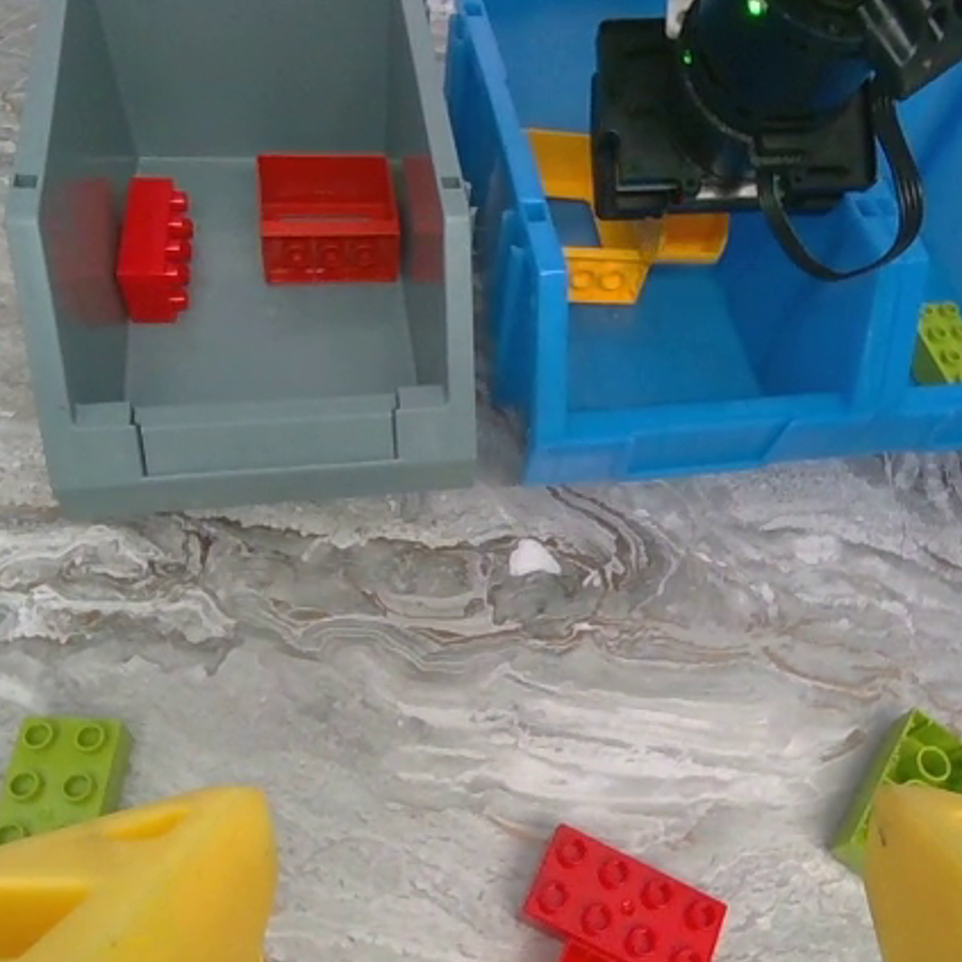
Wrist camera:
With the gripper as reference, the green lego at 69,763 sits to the left.
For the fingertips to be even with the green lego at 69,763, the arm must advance 153 millimeters.
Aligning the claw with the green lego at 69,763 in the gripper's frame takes 162 millimeters to the left and 129 millimeters down.
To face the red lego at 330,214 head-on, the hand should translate 116 millimeters to the left and 11 millimeters up.
